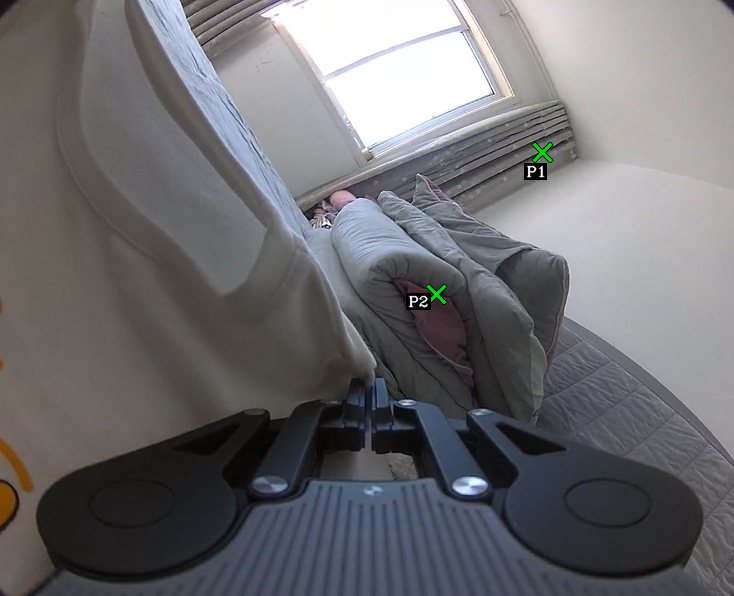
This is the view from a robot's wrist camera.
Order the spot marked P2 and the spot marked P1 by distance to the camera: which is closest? The spot marked P2, by the look of it.
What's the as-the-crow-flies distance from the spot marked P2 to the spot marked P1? Looks like 2484mm.
